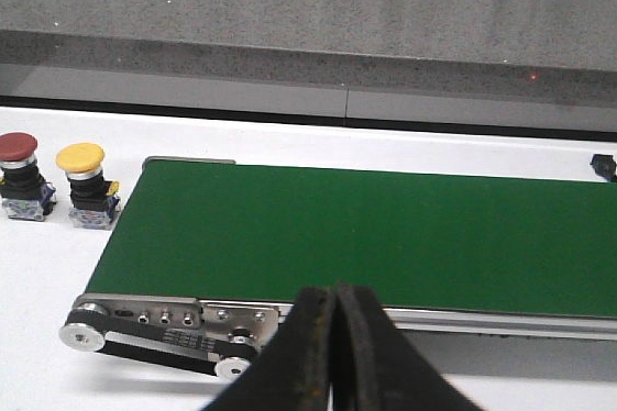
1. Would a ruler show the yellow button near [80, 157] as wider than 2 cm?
yes
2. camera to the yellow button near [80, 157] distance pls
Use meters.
0.463
